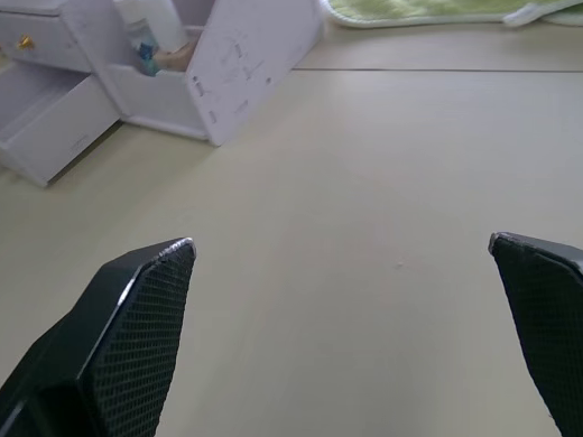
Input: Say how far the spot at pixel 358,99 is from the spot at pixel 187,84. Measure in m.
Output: roughly 0.139m
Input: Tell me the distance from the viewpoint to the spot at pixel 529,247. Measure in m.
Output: roughly 0.085m
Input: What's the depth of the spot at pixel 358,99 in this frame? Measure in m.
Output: roughly 0.367m
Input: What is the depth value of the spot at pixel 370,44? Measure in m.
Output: roughly 0.420m
